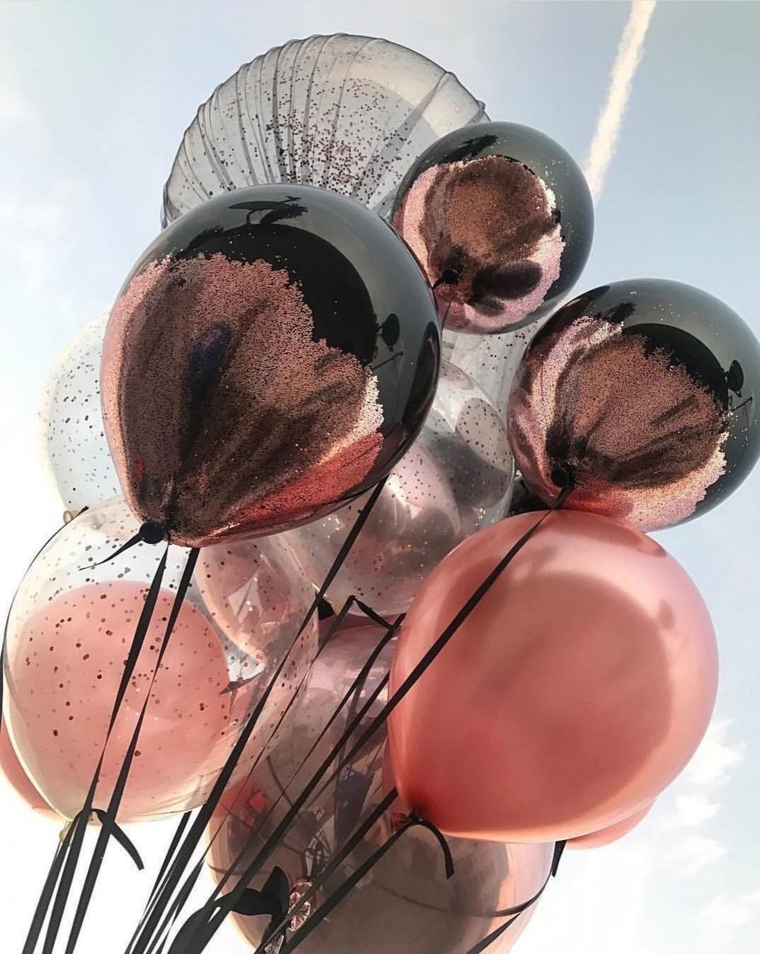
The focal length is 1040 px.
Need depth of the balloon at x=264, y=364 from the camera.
780 mm.
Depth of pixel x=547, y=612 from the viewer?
908 mm.
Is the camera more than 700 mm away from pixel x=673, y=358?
Yes.
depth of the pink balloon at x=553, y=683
885 mm.
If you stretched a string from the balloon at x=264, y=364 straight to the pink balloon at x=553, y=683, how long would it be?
365 mm.
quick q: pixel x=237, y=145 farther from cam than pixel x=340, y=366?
Yes.
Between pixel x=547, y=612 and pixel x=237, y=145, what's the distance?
704 mm.
